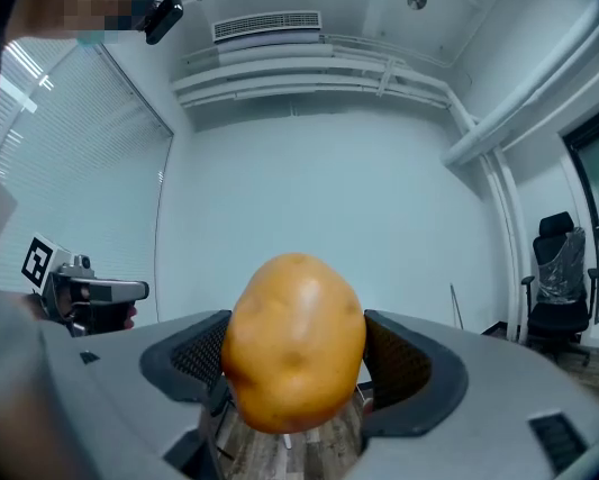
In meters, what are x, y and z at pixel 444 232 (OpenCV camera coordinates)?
(1.463, -0.058, 1.410)

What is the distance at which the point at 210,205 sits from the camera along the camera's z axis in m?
1.441

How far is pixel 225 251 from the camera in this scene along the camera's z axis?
137.4 centimetres

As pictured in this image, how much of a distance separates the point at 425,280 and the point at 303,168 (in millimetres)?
1542

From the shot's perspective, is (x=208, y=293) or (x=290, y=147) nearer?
(x=208, y=293)

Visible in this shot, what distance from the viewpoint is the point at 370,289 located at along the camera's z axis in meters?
1.334

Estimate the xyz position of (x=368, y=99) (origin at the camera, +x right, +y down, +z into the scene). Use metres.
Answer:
(0.877, -1.768, 1.661)

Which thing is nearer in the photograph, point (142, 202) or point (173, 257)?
point (142, 202)

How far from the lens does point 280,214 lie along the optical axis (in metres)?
1.430

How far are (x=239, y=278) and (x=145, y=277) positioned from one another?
74.7 cm

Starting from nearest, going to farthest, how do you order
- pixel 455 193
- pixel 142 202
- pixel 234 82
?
pixel 142 202 → pixel 234 82 → pixel 455 193

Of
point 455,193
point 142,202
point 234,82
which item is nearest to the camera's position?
point 142,202

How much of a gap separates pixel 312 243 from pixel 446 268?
1.354 meters

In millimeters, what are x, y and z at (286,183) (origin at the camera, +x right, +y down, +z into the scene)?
(-122, -507, 1475)

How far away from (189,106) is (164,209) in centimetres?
113.6

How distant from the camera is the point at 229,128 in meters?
1.581

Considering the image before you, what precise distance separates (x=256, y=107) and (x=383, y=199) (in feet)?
5.757

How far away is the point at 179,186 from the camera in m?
1.450

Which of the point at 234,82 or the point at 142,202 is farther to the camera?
the point at 234,82

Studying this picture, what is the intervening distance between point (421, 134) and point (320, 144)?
4.403 feet

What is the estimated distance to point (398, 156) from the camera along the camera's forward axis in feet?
5.028

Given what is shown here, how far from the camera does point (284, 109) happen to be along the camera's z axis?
63.62 inches

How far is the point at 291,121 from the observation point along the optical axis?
1590 millimetres
